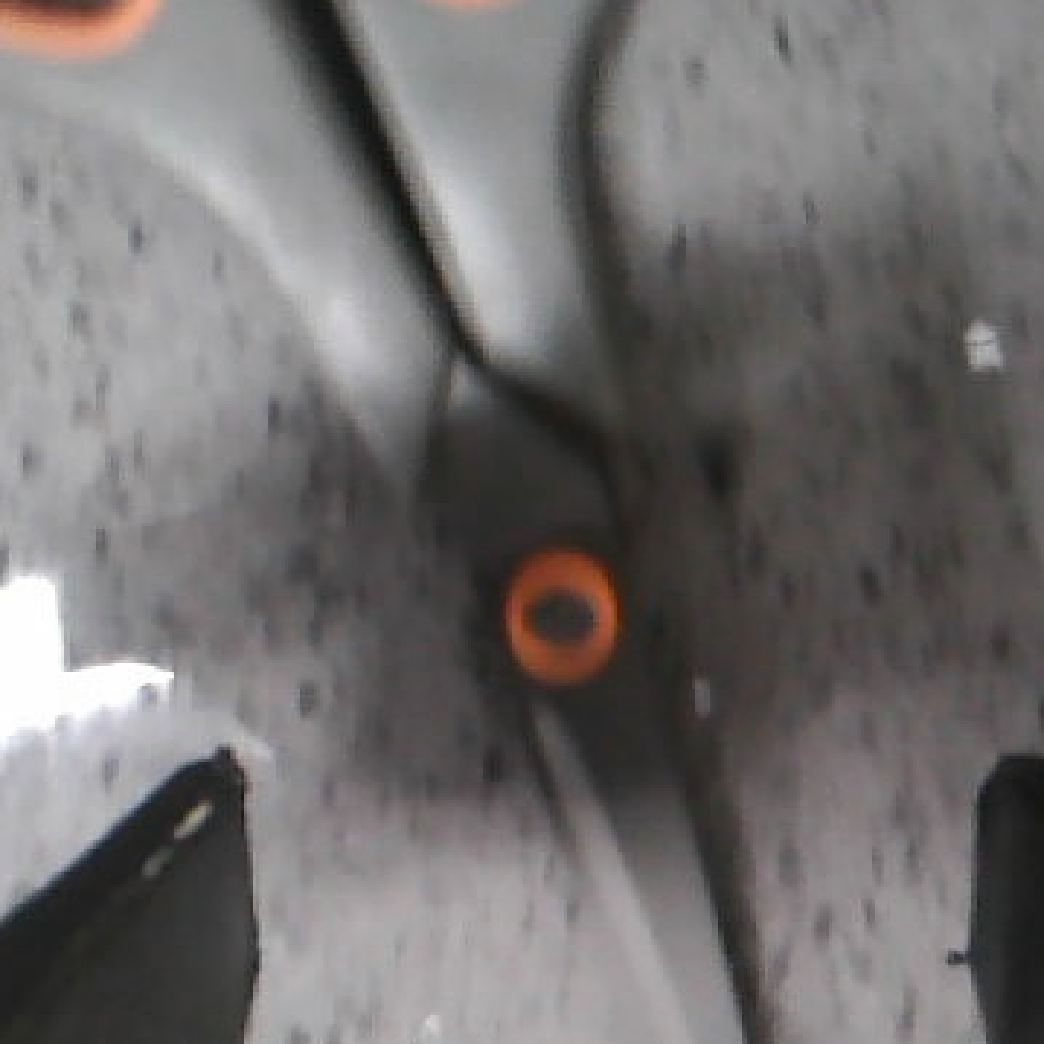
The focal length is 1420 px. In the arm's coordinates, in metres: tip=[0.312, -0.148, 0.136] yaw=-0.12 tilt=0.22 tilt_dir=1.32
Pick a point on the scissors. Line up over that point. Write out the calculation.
Scissors: at (289, 30)
Where the gripper would land: (625, 761)
Gap right in the image ≈ -0.027 m
Gap up in the image ≈ 0.069 m
Image right, in the arm's axes = (cos(yaw), sin(yaw)) = (cos(-0.12), sin(-0.12)) = (0.993, -0.120)
Image up, in the arm's axes = (-sin(yaw), cos(yaw)) = (0.120, 0.993)
Move = gap right × image right + gap up × image up = -0.027 × (0.993, -0.120) + 0.069 × (0.120, 0.993) = (-0.019, 0.072) m
Goal = tip + move = (0.312, -0.148) + (-0.019, 0.072) = (0.293, -0.076) m
Length of the move = √((-0.019)² + 0.072²) = 0.074 m
Lined up to begin with (within 0.02 m)? 0.074 ≥ 0.02, so no
